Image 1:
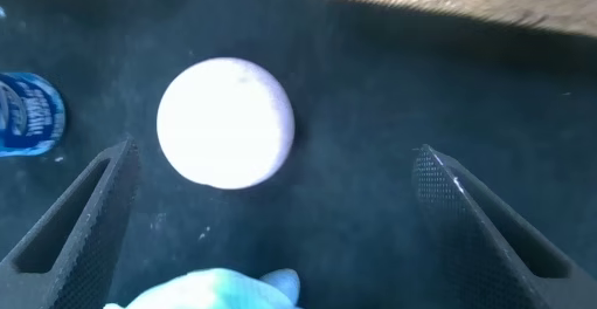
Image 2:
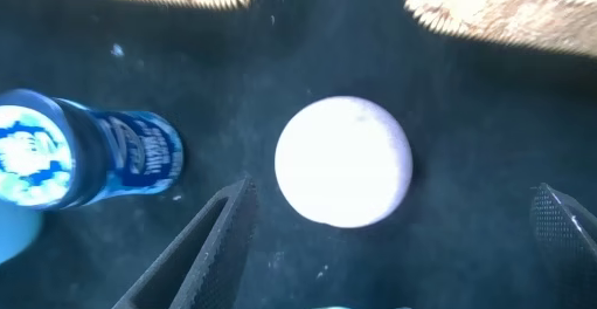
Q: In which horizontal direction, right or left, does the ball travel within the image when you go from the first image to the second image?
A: right
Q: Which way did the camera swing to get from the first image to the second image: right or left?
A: left
